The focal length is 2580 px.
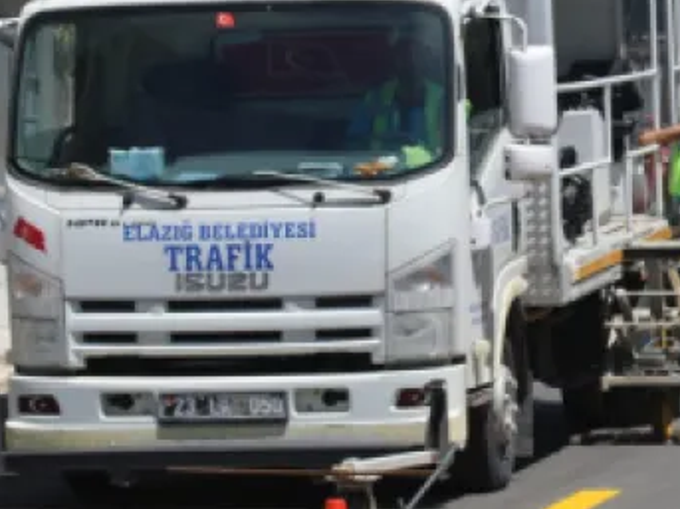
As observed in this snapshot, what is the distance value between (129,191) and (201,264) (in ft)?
1.55

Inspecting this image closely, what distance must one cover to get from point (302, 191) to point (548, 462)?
9.66 ft

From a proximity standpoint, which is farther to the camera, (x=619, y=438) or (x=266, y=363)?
(x=619, y=438)

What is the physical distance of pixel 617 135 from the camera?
15.0 meters

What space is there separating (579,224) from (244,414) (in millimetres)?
3004

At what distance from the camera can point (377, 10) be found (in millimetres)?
11784

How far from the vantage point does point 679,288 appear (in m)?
14.4

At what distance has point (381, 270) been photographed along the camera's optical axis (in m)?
11.3

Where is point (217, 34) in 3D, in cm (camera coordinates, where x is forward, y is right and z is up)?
(1186, -55, 100)

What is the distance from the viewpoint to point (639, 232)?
14885 mm

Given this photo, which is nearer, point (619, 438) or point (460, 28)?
point (460, 28)

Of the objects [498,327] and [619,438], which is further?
[619,438]

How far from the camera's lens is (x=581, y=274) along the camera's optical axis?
13372 mm

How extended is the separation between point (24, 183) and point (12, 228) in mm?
210

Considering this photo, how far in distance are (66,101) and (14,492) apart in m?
2.39

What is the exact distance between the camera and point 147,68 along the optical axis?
11.9 metres

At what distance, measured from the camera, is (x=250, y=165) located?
38.1 feet

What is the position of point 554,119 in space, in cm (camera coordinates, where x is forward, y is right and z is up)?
(1171, 97, 61)

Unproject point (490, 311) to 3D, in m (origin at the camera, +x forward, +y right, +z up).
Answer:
(12.09, 0.70, -0.27)

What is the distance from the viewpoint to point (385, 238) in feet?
37.2

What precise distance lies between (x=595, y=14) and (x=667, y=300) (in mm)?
1811
